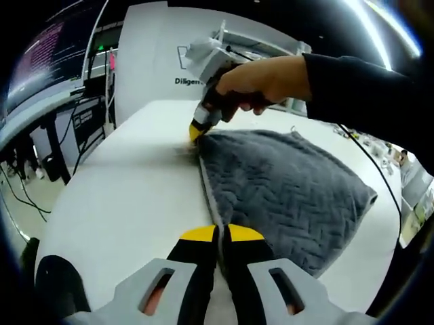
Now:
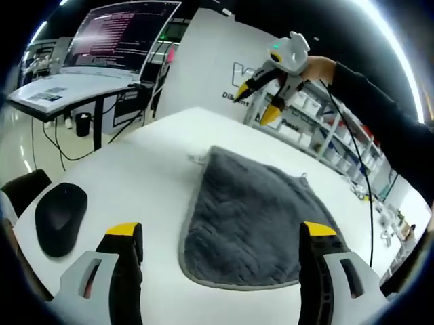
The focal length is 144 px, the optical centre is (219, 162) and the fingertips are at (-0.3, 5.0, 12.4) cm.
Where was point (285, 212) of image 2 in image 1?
[304, 173]
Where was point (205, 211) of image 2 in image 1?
[229, 200]
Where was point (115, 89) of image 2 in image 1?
[58, 102]
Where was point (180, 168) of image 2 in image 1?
[171, 166]
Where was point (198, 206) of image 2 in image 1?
[217, 196]
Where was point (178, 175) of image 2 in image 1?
[174, 173]
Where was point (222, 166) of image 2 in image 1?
[214, 146]
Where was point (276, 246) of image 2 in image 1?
[320, 212]
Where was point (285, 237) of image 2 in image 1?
[322, 199]
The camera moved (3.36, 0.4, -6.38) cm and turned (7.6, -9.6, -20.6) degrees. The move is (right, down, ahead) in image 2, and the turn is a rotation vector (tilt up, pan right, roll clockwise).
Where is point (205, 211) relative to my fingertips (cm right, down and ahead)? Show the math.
Match in image 1: (229, 200)
Lens distortion: small
Corrected for the turn = (229, 200) rotated by (-7.6, 9.6, 20.6) degrees = (236, 227)
Parallax in x = 236 - 205 = 31 px
Pixels from centre = 236 - 219 = 17 px
Depth = (focal length * move right - pixels from centre * move ahead) / parallax = (144 * 3.36 - 17 * (-6.38)) / 31 = (483.84 - (-108.46)) / 31 = 592.3 / 31 = 19.1 cm
Right of the camera: about -1.9 cm
Down from the camera: about 6.9 cm
From the fingertips = (right, down, depth) - fingertips = (-1.9, 6.9, 19.1) - (-0.3, 5.0, 12.4) = (-1.6, 1.9, 6.7) cm
Would the fingertips close on that exact spot? no
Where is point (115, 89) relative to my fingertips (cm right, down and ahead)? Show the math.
Match in image 1: (58, 102)
Lens distortion: too large to triangulate
Depth by eye: about 17.4 cm
Right of the camera: about -17.8 cm
Down from the camera: about -12.4 cm
From the fingertips = (right, down, depth) - fingertips = (-17.8, -12.4, 17.4) - (-0.3, 5.0, 12.4) = (-17.5, -17.4, 5.0) cm
Would the fingertips close on that exact spot? no
